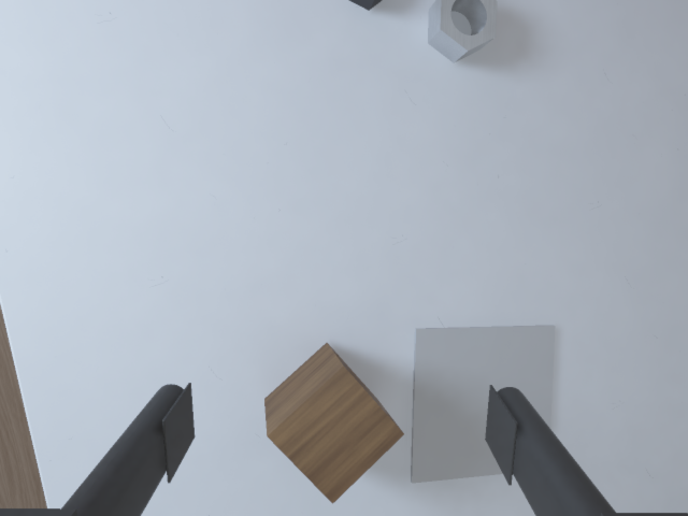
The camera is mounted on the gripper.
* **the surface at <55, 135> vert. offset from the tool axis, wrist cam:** 10cm up
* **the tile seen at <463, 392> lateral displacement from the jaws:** 9cm right
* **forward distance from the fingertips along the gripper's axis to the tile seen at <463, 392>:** 14cm
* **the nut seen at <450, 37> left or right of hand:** right
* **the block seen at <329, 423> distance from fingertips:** 8cm
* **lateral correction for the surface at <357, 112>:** right
